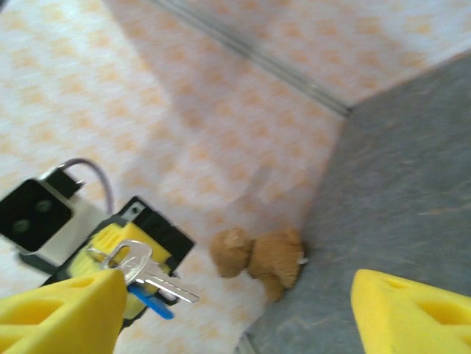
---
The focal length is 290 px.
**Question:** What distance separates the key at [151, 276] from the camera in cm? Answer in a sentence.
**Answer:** The distance from the camera to the key at [151, 276] is 15.8 centimeters.

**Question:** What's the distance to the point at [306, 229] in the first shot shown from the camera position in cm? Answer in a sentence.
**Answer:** Relative to the camera, the point at [306, 229] in the first shot shown sits at a depth of 75.6 centimeters.

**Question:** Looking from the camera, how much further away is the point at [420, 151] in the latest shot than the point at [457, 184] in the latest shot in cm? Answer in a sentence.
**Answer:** Taking the point at [457, 184] in the latest shot as the reference, the point at [420, 151] in the latest shot is farther away by 10.2 centimeters.

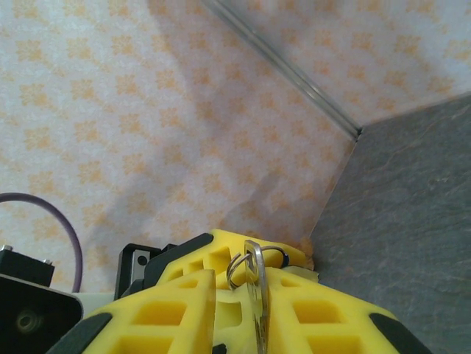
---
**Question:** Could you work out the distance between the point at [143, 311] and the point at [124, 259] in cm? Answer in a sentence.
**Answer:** The direct distance between the point at [143, 311] and the point at [124, 259] works out to 10.1 centimeters.

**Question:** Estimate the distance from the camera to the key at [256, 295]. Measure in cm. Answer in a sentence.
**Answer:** The distance between the lens and the key at [256, 295] is 8.7 centimeters.

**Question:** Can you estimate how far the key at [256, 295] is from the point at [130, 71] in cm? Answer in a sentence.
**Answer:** distance from the point at [130, 71] to the key at [256, 295] is roughly 71.0 centimeters

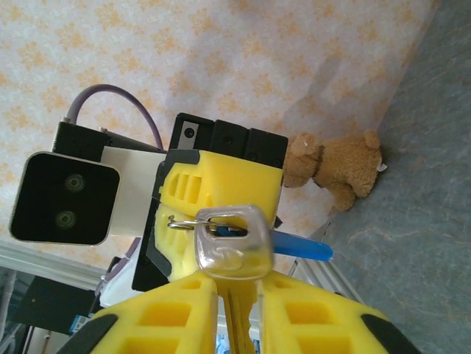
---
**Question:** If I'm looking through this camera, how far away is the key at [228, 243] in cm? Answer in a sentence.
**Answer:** The distance between the lens and the key at [228, 243] is 8.2 centimeters.

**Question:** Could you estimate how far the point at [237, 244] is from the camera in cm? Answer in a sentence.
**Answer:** From the lens, the point at [237, 244] is about 8.1 centimeters away.

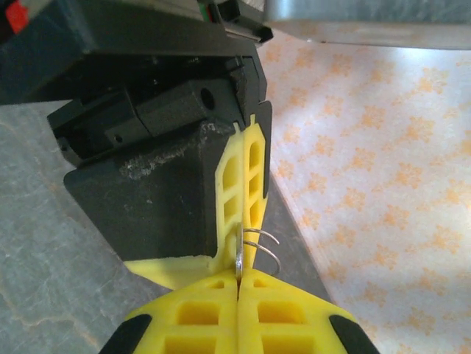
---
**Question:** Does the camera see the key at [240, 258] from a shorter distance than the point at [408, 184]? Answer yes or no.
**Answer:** Yes.

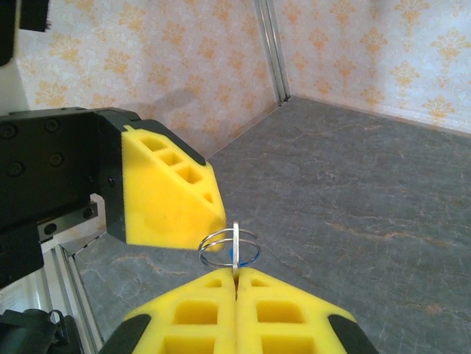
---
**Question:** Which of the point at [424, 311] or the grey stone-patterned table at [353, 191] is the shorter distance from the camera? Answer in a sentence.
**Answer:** Comparing the point at [424, 311] and the grey stone-patterned table at [353, 191], the smaller distance from the camera belongs to the point at [424, 311].

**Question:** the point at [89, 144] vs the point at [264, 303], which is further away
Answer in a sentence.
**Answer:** Of the point at [89, 144] and the point at [264, 303], the one sitting further away is the point at [89, 144].

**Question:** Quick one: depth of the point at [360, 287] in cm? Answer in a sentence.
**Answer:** The distance from the camera to the point at [360, 287] is 39.5 centimeters.

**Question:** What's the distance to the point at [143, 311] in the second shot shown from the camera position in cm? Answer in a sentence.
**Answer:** In camera coordinates, the point at [143, 311] in the second shot shown has a depth of 6.9 centimeters.

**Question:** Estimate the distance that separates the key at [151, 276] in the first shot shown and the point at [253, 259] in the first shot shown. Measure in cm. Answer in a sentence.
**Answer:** The key at [151, 276] in the first shot shown and the point at [253, 259] in the first shot shown are 56.5 centimeters apart.

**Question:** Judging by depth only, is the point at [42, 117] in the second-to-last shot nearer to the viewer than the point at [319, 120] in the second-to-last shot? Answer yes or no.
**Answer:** Yes.

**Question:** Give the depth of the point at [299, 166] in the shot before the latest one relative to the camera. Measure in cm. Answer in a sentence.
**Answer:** The image puts the point at [299, 166] in the shot before the latest one at a depth of 74.6 centimeters.

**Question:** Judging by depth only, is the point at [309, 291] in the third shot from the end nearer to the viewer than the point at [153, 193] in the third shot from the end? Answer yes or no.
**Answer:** Yes.

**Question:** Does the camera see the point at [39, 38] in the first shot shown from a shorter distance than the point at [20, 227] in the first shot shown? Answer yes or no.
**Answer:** No.

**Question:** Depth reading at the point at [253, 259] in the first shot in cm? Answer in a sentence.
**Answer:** The point at [253, 259] in the first shot lies at roughly 69.7 centimeters from the camera.

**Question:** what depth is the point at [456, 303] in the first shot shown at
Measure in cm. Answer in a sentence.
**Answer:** The camera sees the point at [456, 303] in the first shot shown at a depth of 7.0 centimeters.

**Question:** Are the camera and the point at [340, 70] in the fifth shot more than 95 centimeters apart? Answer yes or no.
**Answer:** No.

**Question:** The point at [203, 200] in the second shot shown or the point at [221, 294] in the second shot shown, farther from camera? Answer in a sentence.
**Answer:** Between the point at [203, 200] in the second shot shown and the point at [221, 294] in the second shot shown, the one lying at greater depth is the point at [203, 200] in the second shot shown.

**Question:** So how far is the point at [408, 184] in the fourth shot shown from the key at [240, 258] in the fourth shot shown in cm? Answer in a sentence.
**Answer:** The distance separating the point at [408, 184] in the fourth shot shown and the key at [240, 258] in the fourth shot shown is roughly 62.2 centimeters.

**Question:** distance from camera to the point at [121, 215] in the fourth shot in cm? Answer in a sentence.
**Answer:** The z-distance from the camera to the point at [121, 215] in the fourth shot is 8.6 centimeters.

